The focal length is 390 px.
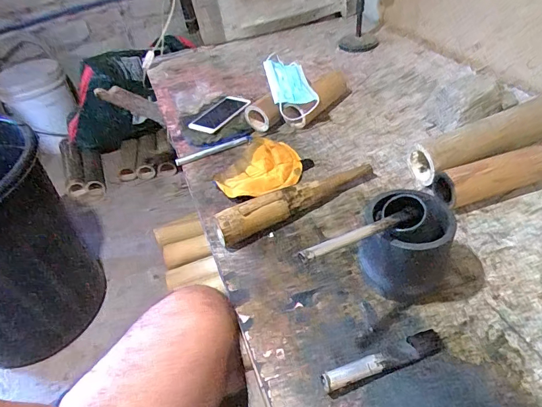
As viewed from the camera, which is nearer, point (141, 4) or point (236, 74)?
point (236, 74)

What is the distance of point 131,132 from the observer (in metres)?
1.620

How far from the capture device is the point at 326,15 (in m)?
1.252

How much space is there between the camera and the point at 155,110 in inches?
43.05

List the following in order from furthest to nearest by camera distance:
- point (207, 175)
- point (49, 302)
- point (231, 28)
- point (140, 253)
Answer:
1. point (140, 253)
2. point (231, 28)
3. point (49, 302)
4. point (207, 175)

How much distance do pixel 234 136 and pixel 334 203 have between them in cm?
26.3

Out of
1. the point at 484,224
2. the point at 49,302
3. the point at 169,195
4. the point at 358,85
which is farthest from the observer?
the point at 169,195

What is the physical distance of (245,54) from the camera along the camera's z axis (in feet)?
3.596

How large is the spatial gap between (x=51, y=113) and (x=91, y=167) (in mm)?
260

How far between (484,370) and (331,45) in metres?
0.947

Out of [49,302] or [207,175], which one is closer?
[207,175]

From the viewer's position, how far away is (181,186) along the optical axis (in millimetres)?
1508

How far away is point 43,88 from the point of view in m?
1.597

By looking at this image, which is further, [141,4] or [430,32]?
[141,4]

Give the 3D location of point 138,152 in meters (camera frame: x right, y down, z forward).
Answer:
(-0.552, -0.212, 1.661)

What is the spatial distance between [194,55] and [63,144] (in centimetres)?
91.9

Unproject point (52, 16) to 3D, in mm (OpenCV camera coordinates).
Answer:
(-811, -697, 1488)

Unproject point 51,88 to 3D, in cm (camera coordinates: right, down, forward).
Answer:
(-87.7, -46.1, 160.0)

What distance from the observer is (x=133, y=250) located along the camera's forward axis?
134.5 centimetres

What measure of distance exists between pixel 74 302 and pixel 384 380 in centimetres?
91.8

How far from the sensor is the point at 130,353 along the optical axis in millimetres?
414

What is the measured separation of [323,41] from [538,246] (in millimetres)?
837

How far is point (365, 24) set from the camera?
1.144 m
